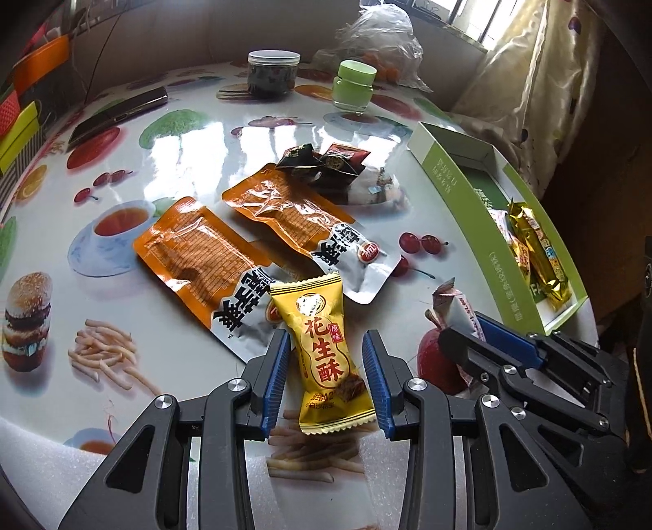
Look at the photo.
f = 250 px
Tell me: the spot at (x=321, y=279) or the spot at (x=349, y=155), which is nearer the camera? -> the spot at (x=321, y=279)
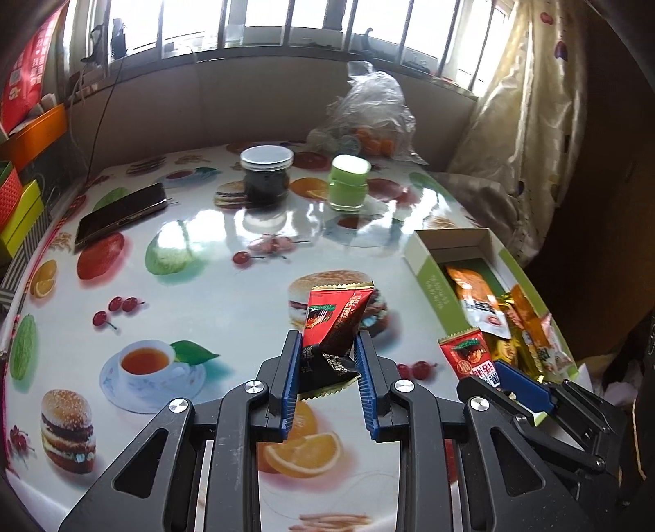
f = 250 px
Tell me: the spot at (x=376, y=366) or the spot at (x=399, y=258), which is nearer the camera? -> the spot at (x=376, y=366)
